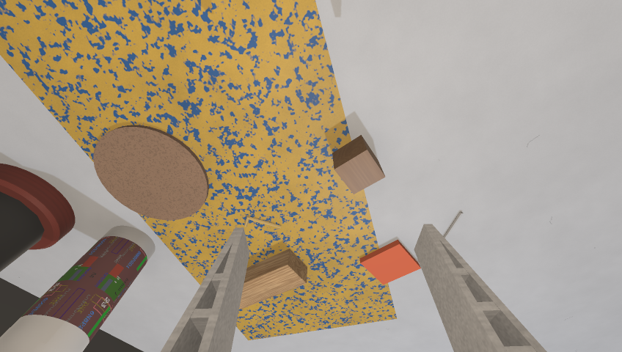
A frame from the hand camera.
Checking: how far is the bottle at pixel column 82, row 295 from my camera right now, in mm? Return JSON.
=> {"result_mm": 196}
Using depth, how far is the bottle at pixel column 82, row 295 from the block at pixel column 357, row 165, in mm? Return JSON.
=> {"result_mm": 237}
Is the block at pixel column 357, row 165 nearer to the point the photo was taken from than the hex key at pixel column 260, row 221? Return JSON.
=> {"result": true}
